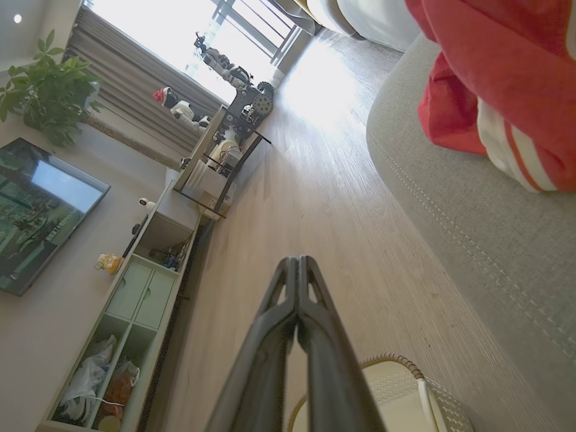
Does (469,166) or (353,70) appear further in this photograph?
(353,70)

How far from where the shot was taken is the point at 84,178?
2.451m

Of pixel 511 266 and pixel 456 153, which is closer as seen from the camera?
pixel 511 266

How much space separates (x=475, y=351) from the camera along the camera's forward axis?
18.54 inches

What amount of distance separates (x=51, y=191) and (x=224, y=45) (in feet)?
7.794

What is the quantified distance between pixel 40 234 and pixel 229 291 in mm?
1341

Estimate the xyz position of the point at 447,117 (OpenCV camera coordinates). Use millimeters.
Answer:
(131, -81, 245)

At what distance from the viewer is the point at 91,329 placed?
149.9cm

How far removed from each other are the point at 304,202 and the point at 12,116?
9.251ft

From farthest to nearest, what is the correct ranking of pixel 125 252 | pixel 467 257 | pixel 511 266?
pixel 125 252 → pixel 467 257 → pixel 511 266

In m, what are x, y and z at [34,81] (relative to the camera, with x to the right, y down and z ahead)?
(-2.140, -1.138, 2.524)

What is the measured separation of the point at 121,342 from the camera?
1.573m

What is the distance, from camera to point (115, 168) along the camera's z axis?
2829 mm

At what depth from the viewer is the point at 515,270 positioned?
0.166 metres

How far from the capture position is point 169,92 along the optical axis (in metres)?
3.343

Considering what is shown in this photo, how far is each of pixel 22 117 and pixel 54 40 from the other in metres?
1.238

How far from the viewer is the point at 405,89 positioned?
13.66 inches

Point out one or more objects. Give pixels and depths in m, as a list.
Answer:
- dark screen (4, 217): 1.842 m
